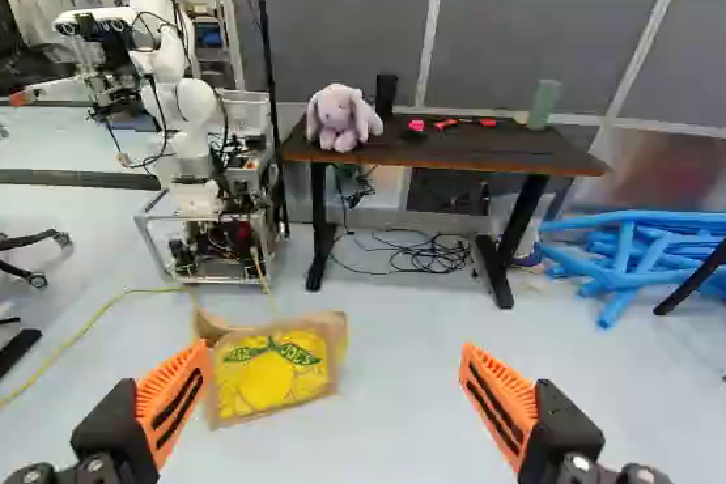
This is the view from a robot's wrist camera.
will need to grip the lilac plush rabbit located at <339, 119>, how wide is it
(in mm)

roughly 238 millimetres

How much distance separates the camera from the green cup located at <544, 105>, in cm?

Maybe 122.0 centimetres.

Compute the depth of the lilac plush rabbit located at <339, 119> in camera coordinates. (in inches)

Its depth is about 39.4 inches.

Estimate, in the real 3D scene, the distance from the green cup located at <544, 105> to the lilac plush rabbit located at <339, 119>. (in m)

roughly 0.859 metres

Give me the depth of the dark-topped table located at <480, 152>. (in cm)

107.9 centimetres.

